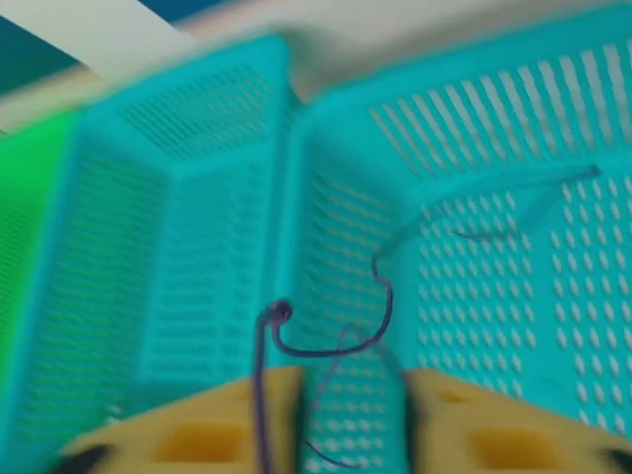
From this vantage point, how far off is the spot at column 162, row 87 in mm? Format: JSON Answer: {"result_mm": 441}
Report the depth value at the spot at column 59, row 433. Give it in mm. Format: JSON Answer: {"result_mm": 448}
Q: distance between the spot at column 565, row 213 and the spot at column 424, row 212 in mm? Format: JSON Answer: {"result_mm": 97}
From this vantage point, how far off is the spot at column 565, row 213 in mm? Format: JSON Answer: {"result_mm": 314}
